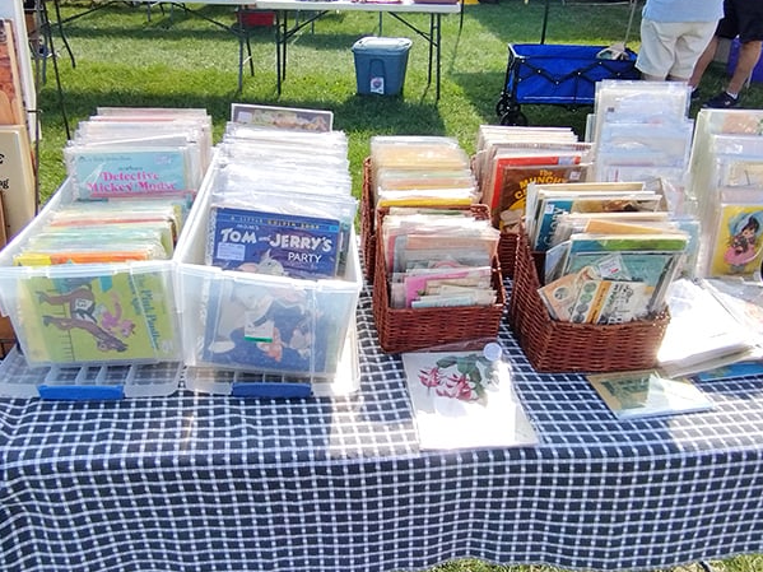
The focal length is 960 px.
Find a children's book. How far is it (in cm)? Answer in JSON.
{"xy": [98, 319], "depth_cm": 109.3}
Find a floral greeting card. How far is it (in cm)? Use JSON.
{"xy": [465, 401], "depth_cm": 112.9}
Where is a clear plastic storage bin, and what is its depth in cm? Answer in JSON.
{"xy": [260, 312], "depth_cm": 109.2}
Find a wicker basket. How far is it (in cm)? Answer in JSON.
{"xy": [575, 336], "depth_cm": 115.4}
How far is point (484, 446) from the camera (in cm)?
106.5
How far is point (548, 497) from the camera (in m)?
1.090
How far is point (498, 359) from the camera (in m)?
1.199
